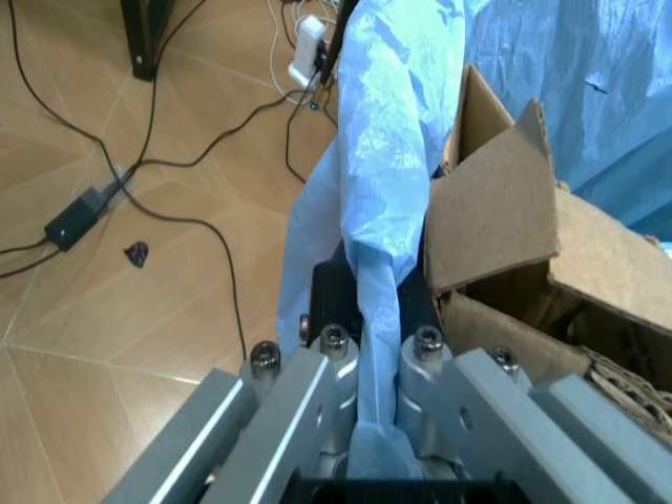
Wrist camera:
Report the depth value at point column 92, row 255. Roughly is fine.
About 82 centimetres.

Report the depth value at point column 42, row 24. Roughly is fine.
About 101 centimetres.

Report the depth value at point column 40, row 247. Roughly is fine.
About 79 centimetres.

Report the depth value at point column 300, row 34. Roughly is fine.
About 116 centimetres.

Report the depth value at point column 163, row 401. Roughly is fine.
About 75 centimetres.

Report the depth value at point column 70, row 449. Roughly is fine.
About 67 centimetres.

